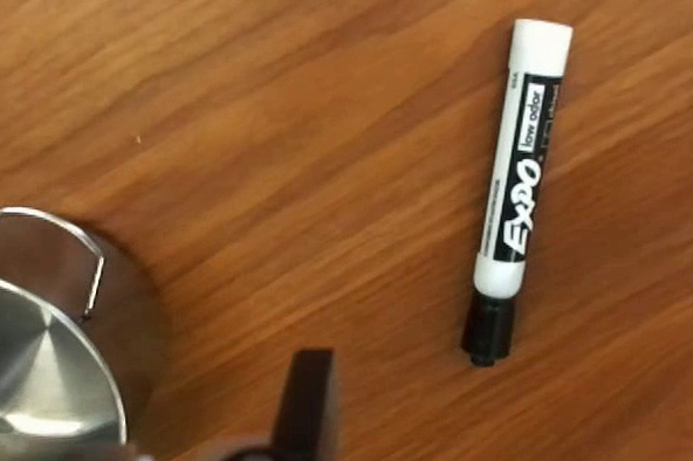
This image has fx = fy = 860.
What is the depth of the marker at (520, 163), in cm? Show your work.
Real size ≈ 12.3 cm
Opposite edges: (487, 367), (544, 20)
Size in pixels = √((544 − 487)² + (367 − 20)²) = 352 px
Depth = focal length × real size / size in pixels = 860 × 12.3 / 352 = 30.1 cm
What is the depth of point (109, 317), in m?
0.271
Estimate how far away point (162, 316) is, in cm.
31.4
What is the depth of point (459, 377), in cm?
32.8
